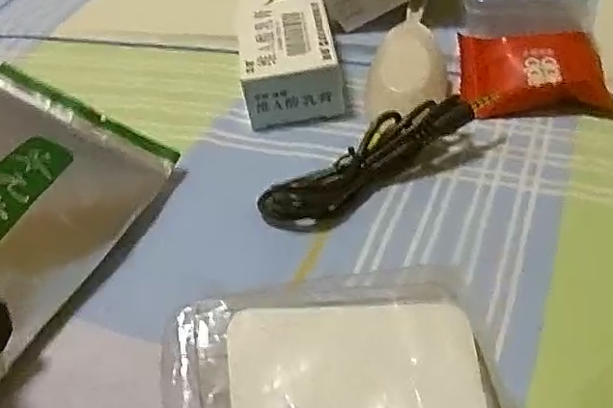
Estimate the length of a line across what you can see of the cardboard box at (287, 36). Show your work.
Actual span ≈ 3.8 cm
Edges: (237, 44), (329, 30)
Span in the image = √((329 − 237)² + (44 − 30)²) = 93 px
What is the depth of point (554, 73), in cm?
26.9
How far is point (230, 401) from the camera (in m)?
0.127
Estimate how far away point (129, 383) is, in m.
0.196
